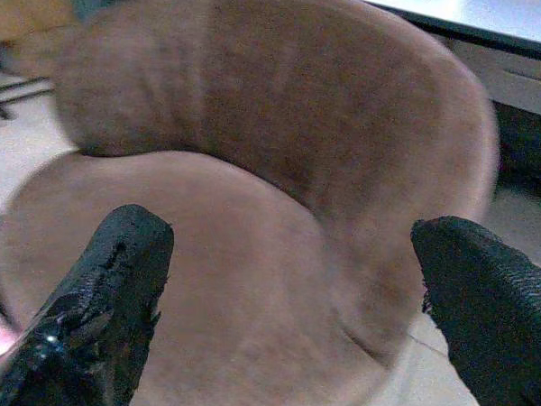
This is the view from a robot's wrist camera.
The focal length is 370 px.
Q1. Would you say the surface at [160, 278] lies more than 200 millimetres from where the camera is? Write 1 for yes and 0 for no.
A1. 0

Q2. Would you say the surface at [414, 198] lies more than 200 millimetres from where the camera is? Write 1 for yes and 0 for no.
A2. 1

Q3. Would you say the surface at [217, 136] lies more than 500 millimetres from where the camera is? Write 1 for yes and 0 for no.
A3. 1

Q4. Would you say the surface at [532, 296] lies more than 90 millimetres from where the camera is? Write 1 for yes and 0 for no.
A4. 0

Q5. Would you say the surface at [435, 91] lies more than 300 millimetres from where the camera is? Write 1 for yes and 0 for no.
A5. 1

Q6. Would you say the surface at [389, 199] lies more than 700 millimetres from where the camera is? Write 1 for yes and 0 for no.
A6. 0

